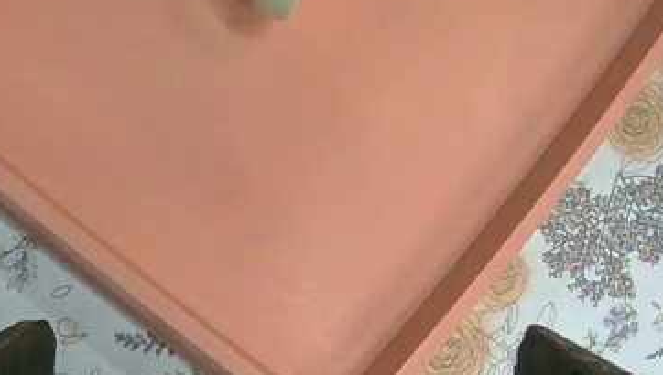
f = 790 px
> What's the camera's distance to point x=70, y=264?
11.9 inches
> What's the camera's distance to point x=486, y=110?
13.5 inches
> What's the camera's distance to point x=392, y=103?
13.1 inches
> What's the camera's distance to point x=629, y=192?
14.9 inches
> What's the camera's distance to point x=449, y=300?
12.2 inches
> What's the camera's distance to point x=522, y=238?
12.5 inches
